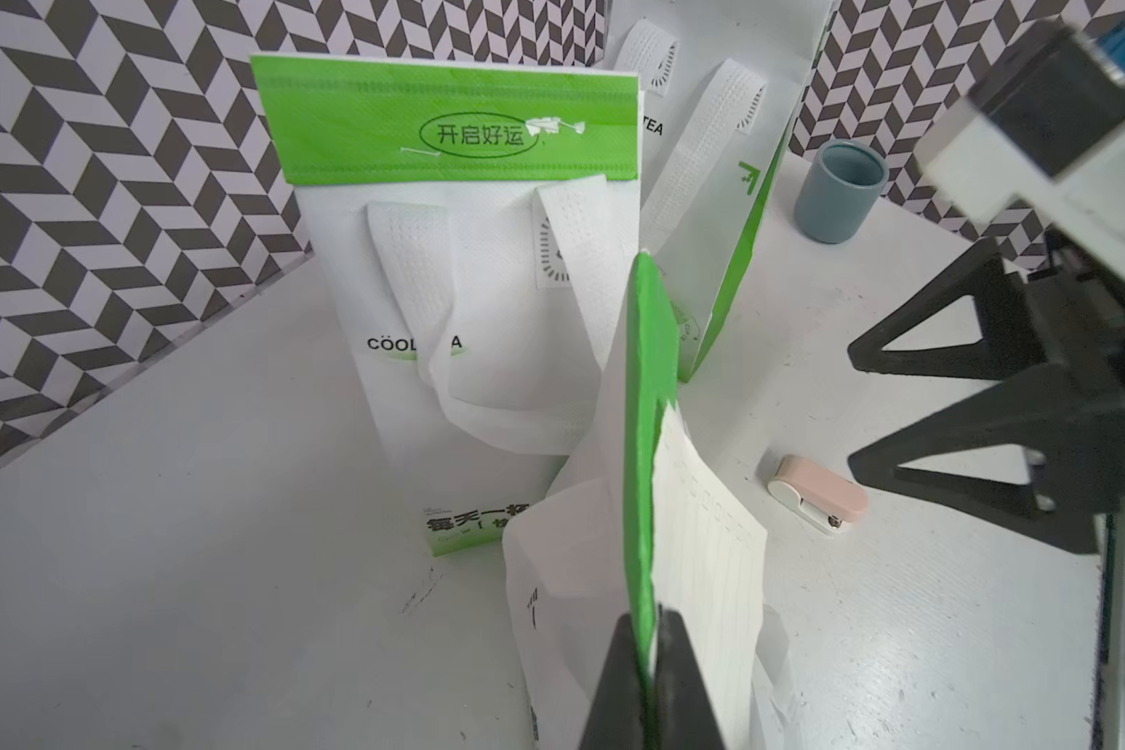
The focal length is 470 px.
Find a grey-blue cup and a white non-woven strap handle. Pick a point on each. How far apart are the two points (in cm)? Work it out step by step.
Grey-blue cup: pixel (846, 179), depth ≈ 49.4 cm
White non-woven strap handle: pixel (728, 105), depth ≈ 25.7 cm
Gap across the image ≈ 17.9 cm
Depth gap = 49.4 - 25.7 = 23.7 cm
Straight-line distance = √(gap across the image² + depth gap²) = √(17.9² + 23.7²) = 29.7 cm
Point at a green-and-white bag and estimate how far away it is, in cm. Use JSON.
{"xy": [459, 173], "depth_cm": 15.8}
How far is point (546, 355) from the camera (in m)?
0.202
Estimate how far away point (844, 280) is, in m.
0.488
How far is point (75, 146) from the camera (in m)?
0.292
